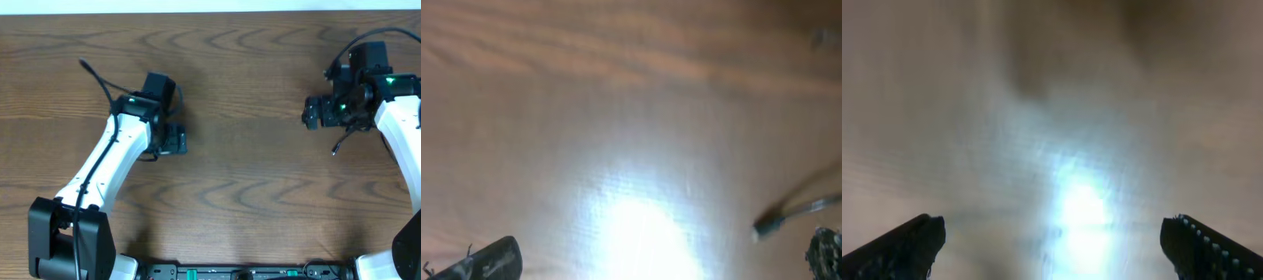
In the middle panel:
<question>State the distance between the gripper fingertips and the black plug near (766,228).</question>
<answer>6.2 in.</answer>
